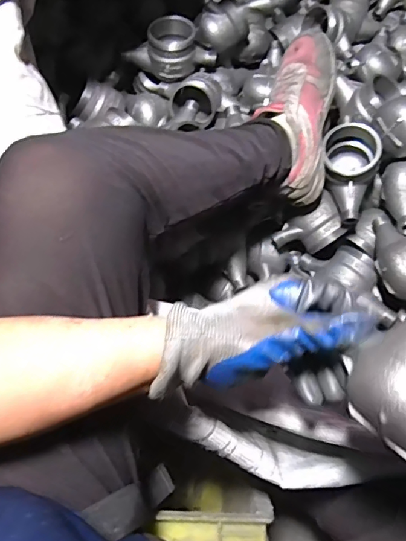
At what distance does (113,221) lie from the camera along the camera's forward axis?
36.0 centimetres

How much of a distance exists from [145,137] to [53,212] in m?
0.143

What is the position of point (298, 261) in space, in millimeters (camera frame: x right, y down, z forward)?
(147, -15, 722)

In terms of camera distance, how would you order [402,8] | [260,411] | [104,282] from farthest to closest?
[402,8]
[260,411]
[104,282]

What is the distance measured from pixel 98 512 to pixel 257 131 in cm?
42.8

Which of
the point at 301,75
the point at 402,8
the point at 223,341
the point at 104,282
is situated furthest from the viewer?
the point at 402,8

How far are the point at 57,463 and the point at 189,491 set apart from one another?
2.076ft

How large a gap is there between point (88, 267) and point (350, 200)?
43.6cm

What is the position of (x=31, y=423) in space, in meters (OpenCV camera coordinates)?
(-0.111, 0.099, 0.302)

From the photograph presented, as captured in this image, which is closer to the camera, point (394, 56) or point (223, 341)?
point (223, 341)

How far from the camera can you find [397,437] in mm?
268

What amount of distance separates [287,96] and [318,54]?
7.2cm

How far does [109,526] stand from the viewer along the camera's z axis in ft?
1.069

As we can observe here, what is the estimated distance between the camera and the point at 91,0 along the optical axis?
74.8 centimetres

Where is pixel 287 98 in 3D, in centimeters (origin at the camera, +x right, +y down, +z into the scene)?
(10.8, -21.9, 59.5)

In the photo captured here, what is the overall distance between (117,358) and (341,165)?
1.683ft

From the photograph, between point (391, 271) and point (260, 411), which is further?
point (391, 271)

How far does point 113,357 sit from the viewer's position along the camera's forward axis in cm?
30.8

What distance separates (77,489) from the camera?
36.1cm

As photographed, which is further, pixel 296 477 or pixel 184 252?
pixel 184 252

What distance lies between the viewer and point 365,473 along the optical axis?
498 mm

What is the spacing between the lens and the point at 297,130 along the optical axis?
1.904ft

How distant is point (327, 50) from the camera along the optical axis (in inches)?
24.32
